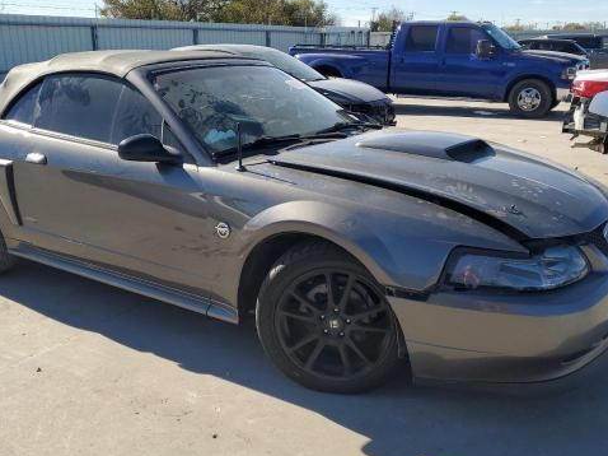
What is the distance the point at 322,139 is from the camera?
12.5ft

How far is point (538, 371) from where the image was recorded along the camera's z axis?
2687mm

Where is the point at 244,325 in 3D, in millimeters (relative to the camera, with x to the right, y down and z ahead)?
(-356, 585, 3913)

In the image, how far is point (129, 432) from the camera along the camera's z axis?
2.84 metres

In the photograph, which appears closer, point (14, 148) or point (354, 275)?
point (354, 275)

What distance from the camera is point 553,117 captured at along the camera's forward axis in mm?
14182

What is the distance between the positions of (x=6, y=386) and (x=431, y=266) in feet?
7.10

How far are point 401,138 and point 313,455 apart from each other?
1.87 m

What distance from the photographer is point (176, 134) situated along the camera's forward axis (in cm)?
345

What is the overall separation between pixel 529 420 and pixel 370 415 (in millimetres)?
706

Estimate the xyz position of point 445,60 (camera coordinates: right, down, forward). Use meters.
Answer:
(3.06, -3.62, 14.36)

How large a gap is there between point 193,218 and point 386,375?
47.8 inches

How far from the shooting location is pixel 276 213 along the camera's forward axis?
3.03 m

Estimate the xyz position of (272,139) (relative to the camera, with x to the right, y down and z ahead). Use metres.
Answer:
(-0.17, -0.49, 3.65)

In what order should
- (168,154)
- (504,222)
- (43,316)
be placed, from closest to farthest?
(504,222)
(168,154)
(43,316)

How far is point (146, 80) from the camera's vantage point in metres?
3.65

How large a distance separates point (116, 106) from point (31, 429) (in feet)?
6.03

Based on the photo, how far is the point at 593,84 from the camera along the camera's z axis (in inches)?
307

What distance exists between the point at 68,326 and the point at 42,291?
67 cm

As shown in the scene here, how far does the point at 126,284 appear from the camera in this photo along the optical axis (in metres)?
3.69

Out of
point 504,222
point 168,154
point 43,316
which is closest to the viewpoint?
point 504,222

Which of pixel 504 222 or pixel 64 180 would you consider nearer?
pixel 504 222

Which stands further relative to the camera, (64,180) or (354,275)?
(64,180)
